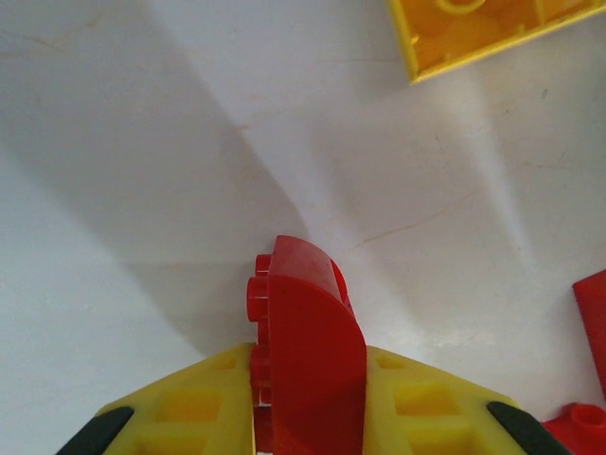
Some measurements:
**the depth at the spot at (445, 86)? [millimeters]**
approximately 98 millimetres

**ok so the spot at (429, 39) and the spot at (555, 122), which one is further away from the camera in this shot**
the spot at (555, 122)

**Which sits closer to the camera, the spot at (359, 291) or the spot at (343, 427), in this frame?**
the spot at (343, 427)

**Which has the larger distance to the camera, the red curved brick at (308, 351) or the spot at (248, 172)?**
the spot at (248, 172)

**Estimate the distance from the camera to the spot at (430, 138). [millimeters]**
approximately 100 millimetres

